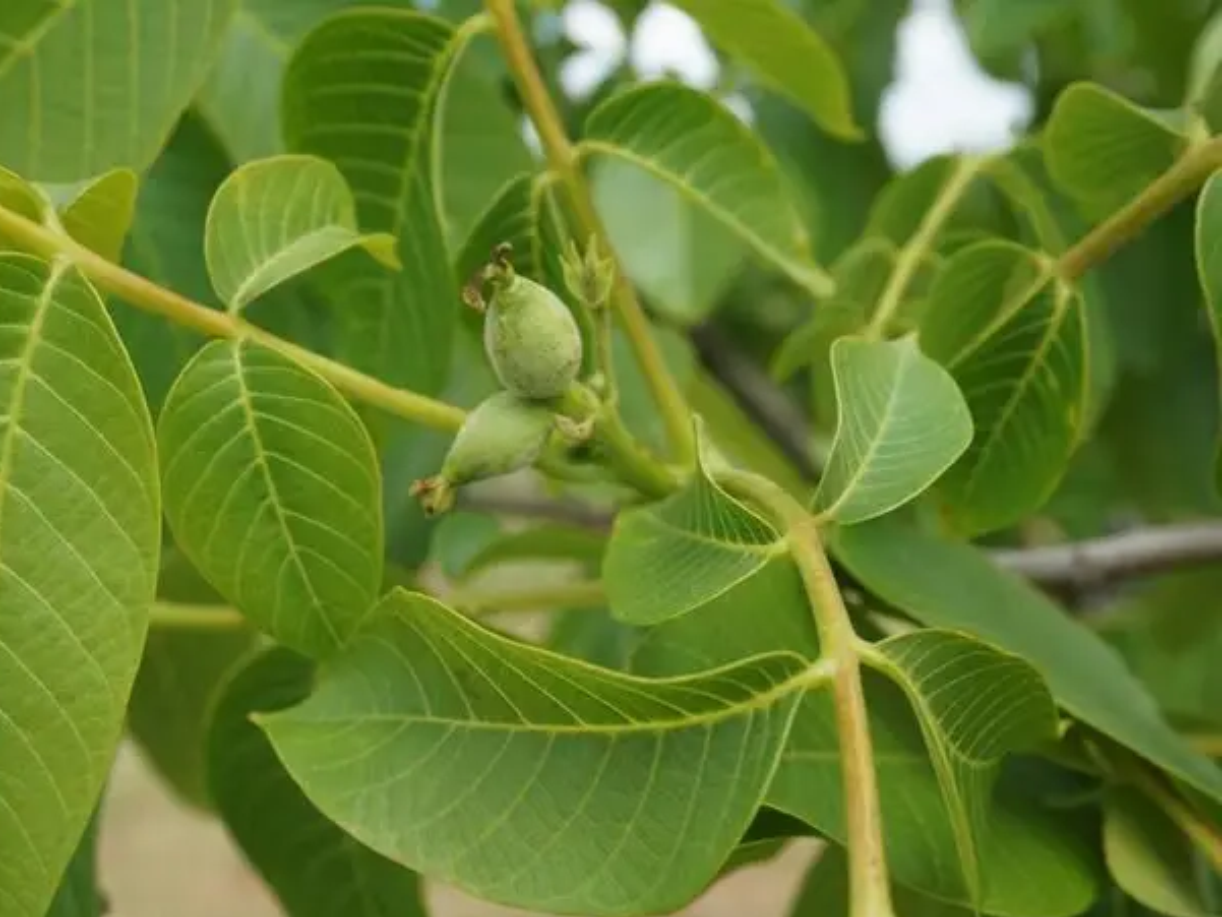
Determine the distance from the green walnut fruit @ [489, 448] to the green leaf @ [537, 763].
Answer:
5 centimeters
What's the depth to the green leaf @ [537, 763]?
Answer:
35 centimeters
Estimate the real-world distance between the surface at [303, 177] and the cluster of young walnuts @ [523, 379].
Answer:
6 centimeters
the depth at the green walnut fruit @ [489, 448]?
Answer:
36 centimeters
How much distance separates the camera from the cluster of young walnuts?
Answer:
37 centimeters
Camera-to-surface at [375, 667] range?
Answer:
37 centimeters
